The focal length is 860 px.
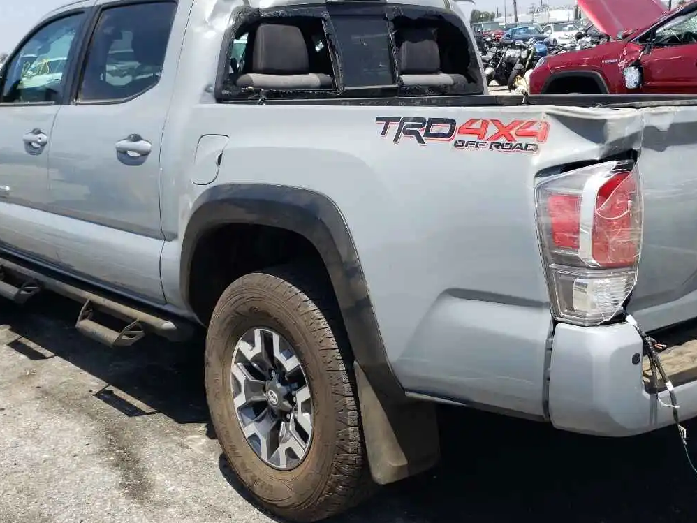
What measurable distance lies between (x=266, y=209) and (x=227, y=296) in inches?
17.1

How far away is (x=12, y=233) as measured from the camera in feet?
15.8

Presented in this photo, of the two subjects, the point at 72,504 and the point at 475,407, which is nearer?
the point at 475,407

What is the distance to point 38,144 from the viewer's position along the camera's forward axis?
4479 millimetres

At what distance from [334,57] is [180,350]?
2.06 metres

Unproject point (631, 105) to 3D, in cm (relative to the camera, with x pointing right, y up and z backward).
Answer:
(100, 55, -298)

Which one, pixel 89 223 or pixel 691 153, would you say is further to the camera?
pixel 89 223

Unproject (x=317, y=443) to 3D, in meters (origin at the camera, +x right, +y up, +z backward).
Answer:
(-0.10, -0.61, -2.96)

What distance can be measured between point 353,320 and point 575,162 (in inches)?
34.9

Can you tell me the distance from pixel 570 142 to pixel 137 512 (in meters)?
2.17

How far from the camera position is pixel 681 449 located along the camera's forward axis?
11.7 ft

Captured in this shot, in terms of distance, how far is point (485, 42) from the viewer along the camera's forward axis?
2447 centimetres

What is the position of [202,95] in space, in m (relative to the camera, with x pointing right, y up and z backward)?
(-0.59, 0.68, -3.52)

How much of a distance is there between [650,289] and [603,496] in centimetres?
120

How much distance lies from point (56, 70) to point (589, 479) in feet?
10.9

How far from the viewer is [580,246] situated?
88.4 inches

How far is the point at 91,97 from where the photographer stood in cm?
421

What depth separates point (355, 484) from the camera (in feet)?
9.65

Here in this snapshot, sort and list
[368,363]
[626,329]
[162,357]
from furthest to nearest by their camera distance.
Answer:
[162,357]
[368,363]
[626,329]

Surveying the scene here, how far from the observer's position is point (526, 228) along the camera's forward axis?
2.31m

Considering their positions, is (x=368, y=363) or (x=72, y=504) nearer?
(x=368, y=363)

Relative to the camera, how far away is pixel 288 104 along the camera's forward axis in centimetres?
330

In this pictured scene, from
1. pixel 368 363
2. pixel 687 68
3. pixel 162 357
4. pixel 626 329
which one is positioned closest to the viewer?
pixel 626 329
